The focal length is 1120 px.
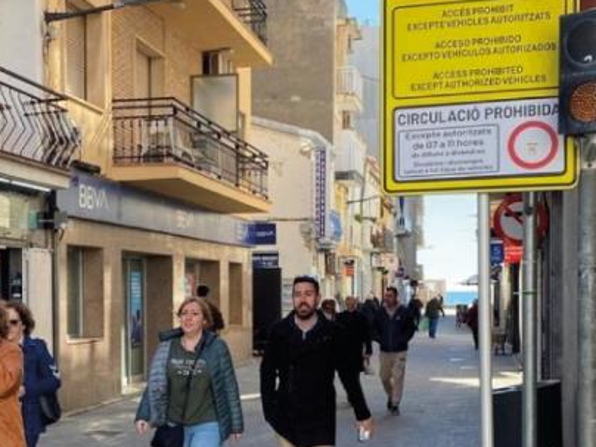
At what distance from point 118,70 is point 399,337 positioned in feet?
20.5

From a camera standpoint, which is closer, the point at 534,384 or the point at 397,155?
the point at 397,155

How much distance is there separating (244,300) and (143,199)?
909 centimetres

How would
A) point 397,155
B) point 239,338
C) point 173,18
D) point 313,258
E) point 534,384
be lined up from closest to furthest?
1. point 397,155
2. point 534,384
3. point 173,18
4. point 239,338
5. point 313,258

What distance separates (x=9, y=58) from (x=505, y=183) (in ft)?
34.4

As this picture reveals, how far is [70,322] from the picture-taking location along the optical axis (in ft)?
55.7

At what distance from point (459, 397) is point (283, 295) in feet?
51.2

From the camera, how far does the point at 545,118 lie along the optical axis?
17.9ft

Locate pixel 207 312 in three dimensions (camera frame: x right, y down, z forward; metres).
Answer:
(-0.60, 0.58, 7.34)

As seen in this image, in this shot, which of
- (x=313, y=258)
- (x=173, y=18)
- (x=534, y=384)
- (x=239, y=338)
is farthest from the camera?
(x=313, y=258)

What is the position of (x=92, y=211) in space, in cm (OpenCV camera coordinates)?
(-303, -17, 1645)

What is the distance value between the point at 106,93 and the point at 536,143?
12327mm

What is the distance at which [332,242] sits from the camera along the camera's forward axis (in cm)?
3999

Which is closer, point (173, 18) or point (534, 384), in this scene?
point (534, 384)

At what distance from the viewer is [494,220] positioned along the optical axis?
18.3 metres

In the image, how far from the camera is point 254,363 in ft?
89.9

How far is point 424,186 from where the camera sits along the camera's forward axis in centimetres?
560

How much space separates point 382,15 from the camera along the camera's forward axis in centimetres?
569

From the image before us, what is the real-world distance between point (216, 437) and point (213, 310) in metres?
0.85

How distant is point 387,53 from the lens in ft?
18.6

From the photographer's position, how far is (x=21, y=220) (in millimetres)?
14246

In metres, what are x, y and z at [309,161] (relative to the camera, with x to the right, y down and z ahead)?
(0.33, -1.99, 36.95)

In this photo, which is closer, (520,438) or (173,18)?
(520,438)
